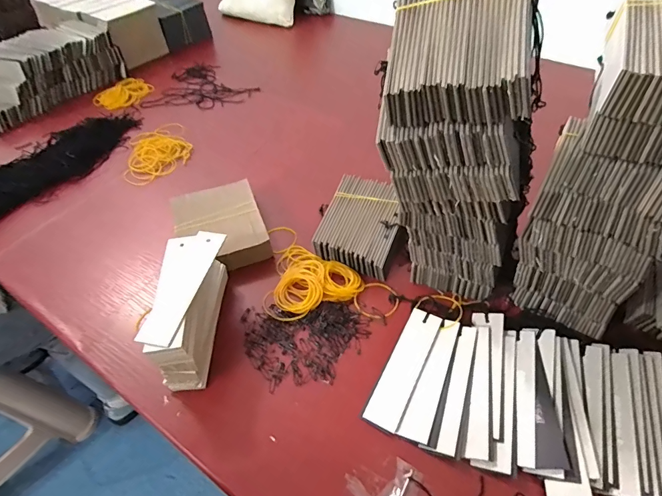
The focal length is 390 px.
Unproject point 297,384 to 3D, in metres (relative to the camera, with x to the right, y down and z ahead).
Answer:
(-0.033, 0.133, 0.384)

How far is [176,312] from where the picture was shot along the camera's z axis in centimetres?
34.1

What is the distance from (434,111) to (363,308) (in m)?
0.24

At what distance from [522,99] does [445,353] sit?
0.25m

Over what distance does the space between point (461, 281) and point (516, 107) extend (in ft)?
0.74

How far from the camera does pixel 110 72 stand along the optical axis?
77.1 centimetres

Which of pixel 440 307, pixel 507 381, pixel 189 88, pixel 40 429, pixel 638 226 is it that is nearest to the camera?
pixel 638 226

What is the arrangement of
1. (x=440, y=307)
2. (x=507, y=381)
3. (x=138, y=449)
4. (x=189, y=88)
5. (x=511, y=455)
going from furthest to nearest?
(x=138, y=449) → (x=189, y=88) → (x=440, y=307) → (x=507, y=381) → (x=511, y=455)

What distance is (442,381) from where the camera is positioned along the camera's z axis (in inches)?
14.62

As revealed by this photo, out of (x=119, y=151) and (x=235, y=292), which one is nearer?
(x=235, y=292)

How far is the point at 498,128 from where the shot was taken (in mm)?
251

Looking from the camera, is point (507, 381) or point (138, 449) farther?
point (138, 449)

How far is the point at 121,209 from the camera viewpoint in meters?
0.64

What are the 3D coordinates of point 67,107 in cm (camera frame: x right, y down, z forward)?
(-49.3, -26.3, 72.0)

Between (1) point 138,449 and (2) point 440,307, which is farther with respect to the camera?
(1) point 138,449

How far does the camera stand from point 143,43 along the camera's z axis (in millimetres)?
802

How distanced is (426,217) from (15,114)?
0.75 m

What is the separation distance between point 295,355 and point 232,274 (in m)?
0.13

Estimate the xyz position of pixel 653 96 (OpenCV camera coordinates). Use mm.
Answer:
(196, -92, 226)

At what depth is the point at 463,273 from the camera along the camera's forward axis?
412 millimetres

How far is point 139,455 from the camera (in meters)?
1.07

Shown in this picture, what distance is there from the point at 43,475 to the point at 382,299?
45.60 inches

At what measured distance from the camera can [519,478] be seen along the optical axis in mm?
321
